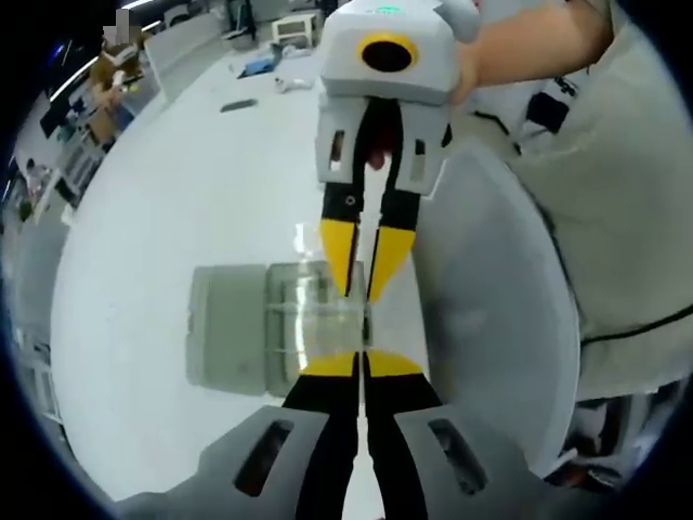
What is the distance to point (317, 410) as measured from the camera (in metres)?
0.061

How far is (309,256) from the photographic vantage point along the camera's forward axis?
330mm

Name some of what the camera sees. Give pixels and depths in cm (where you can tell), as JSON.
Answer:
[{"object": "white worktop", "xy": [185, 196], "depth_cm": 36.8}, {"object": "thin clear divider", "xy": [325, 314]}]

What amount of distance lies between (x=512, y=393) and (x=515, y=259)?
16.8 cm

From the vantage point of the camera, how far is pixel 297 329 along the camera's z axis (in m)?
0.283

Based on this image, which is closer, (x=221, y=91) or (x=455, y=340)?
(x=455, y=340)

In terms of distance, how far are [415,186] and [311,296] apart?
0.224m

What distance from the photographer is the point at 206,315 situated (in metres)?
0.268

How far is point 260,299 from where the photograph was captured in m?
0.286

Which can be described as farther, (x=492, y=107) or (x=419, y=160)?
(x=492, y=107)

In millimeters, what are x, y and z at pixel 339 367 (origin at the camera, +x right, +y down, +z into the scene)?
(-7, 48, 86)

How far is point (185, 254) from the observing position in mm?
316

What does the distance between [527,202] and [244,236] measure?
400 millimetres

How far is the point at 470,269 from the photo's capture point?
291 millimetres

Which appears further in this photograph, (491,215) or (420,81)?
(491,215)

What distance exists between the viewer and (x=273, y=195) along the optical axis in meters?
0.374

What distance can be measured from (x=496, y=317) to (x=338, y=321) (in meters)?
0.212

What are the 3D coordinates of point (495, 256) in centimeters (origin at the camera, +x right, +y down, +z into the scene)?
(17.5, 0.6, 25.4)
